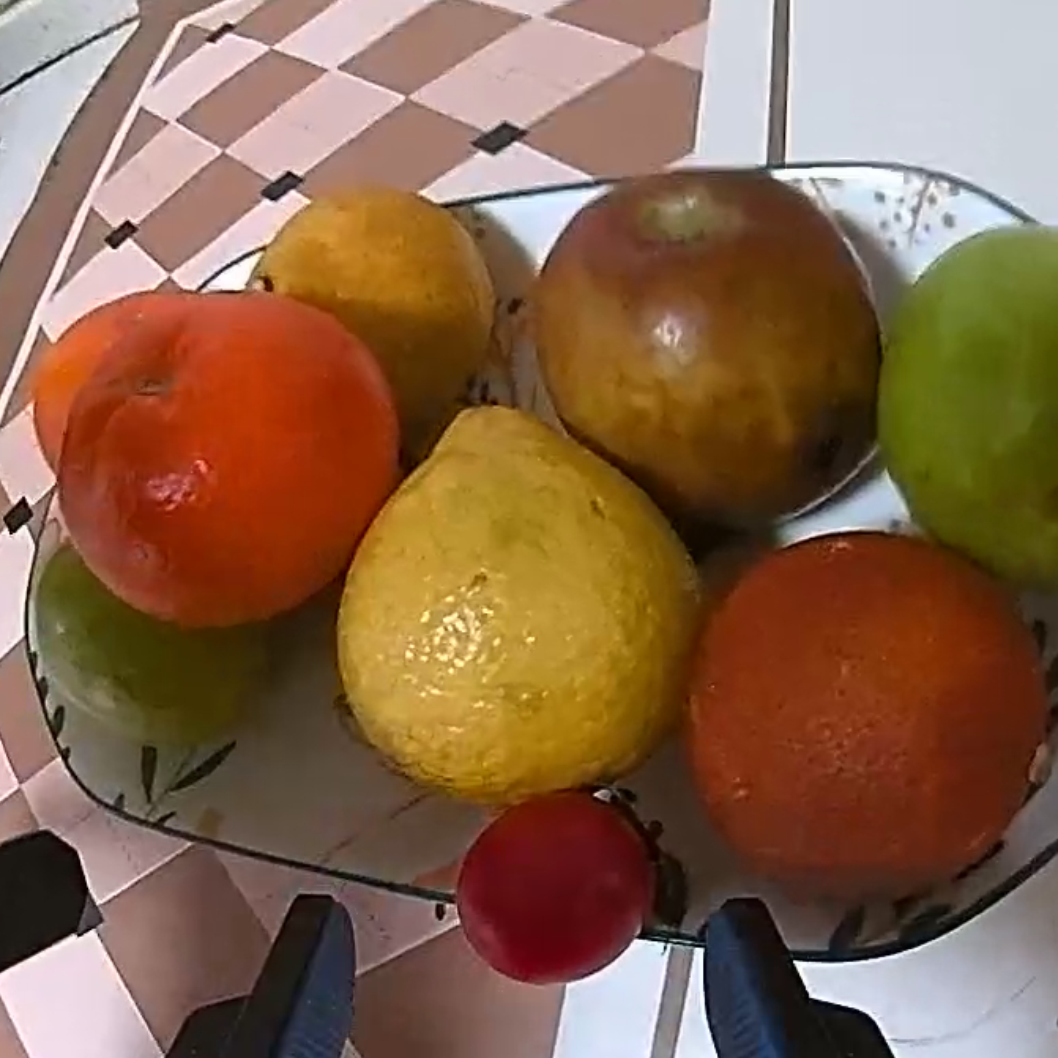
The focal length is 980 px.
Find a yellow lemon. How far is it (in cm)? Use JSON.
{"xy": [517, 609], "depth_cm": 13.8}
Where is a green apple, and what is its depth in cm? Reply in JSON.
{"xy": [1044, 382], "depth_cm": 11.2}
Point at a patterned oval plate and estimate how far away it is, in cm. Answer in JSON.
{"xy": [290, 787], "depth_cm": 20.8}
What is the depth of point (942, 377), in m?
0.124
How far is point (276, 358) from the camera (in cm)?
15.2
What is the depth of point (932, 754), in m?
0.119
